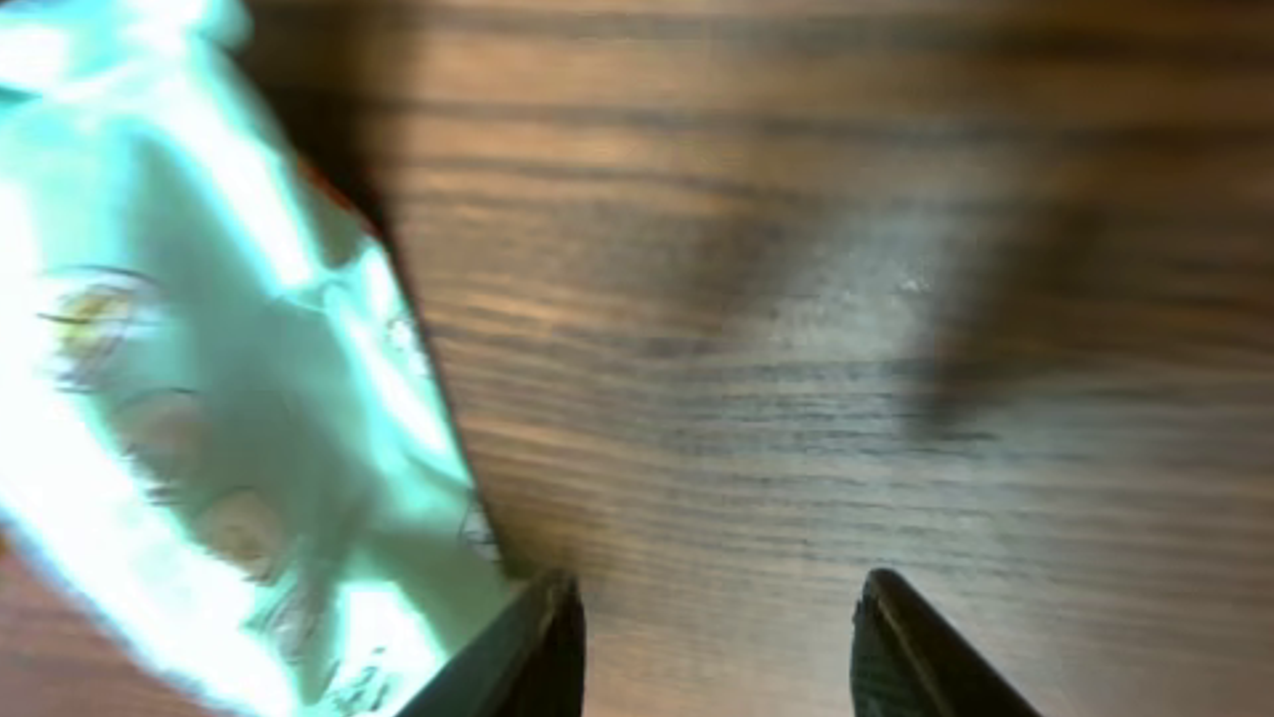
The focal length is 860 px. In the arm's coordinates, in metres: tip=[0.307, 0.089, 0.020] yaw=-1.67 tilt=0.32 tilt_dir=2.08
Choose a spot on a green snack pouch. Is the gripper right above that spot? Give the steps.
Green snack pouch: pixel (147, 341)
Going straight down, the gripper lands at: (771, 431)
Offset right in the image ≈ -0.070 m
Offset up in the image ≈ 0.020 m
Image right, in the arm's axes = (cos(yaw), sin(yaw)) = (cos(-1.67), sin(-1.67)) = (-0.099, -0.995)
Image up, in the arm's axes = (-sin(yaw), cos(yaw)) = (0.995, -0.099)
Move = offset right × image right + offset up × image up = -0.070 × (-0.099, -0.995) + 0.020 × (0.995, -0.099) = (0.027, 0.068) m
New position = tip + move = (0.307, 0.089) + (0.027, 0.068) = (0.334, 0.157) m
Length of the move = √(0.027² + 0.068²) = 0.073 m
Lined up (within 0.02 m)? 0.073 ≥ 0.02, so no
